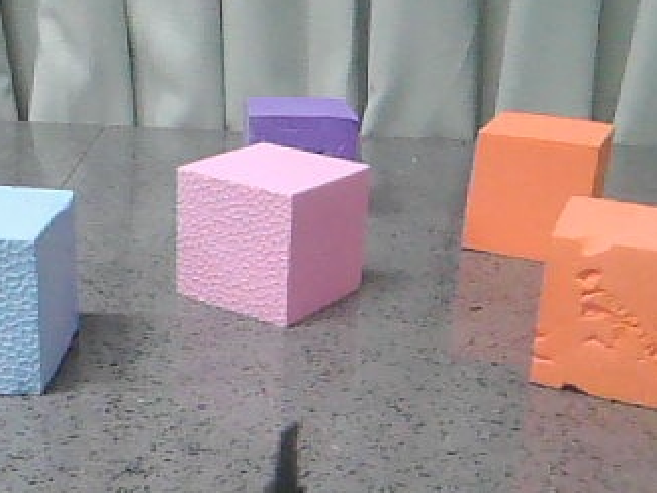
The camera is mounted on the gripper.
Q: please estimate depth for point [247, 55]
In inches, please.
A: 29.5
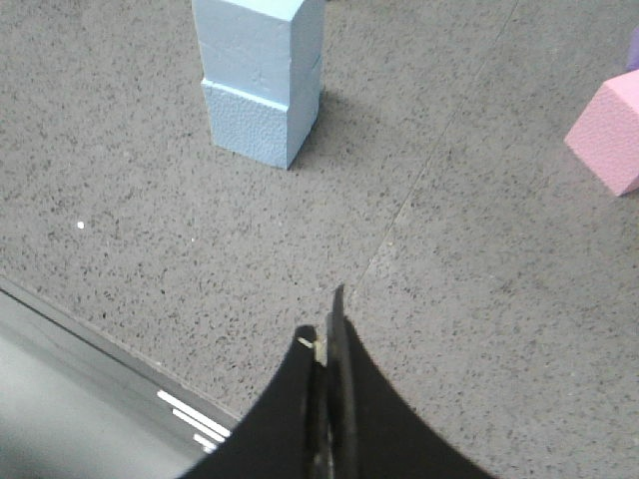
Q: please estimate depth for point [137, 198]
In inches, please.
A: 13.3
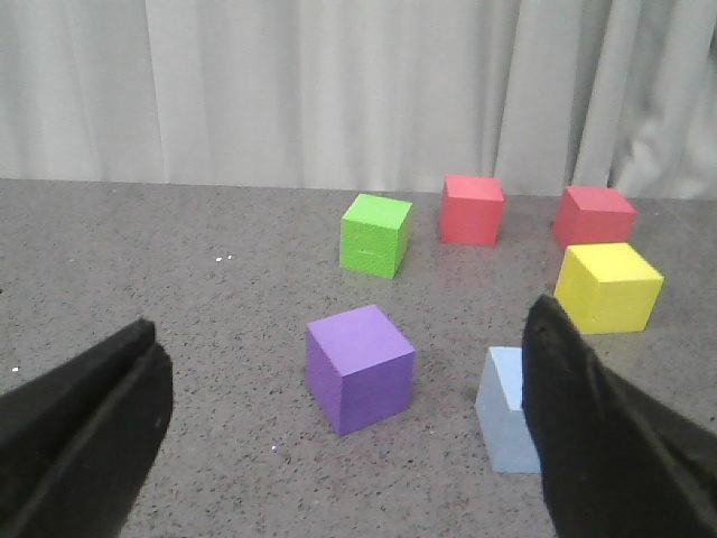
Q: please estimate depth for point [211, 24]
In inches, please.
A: 25.4
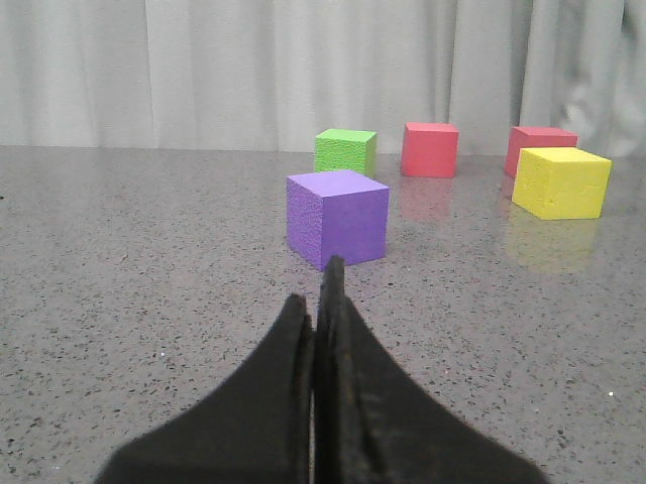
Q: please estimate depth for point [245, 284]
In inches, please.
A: 13.9
